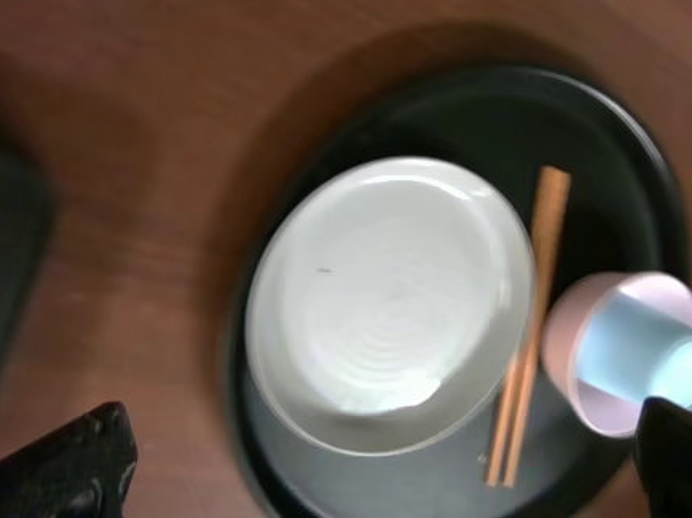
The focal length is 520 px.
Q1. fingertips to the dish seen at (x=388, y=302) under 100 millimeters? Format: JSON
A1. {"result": false}

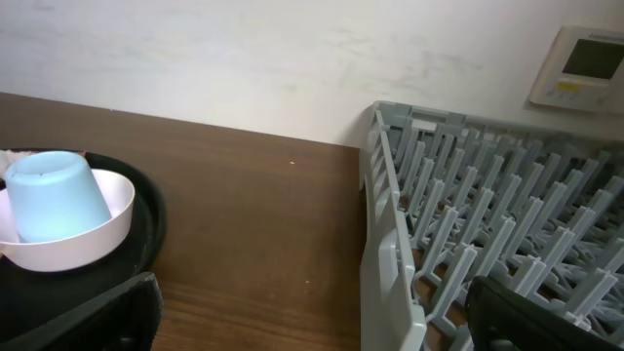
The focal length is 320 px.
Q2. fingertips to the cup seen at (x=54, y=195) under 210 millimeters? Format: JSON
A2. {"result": false}

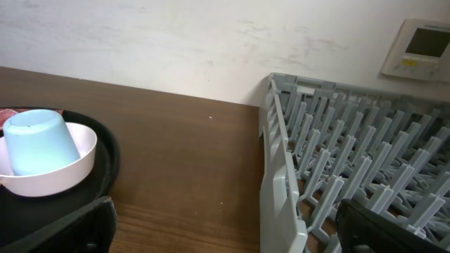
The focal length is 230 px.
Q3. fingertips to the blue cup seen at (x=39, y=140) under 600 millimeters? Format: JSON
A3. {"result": true}

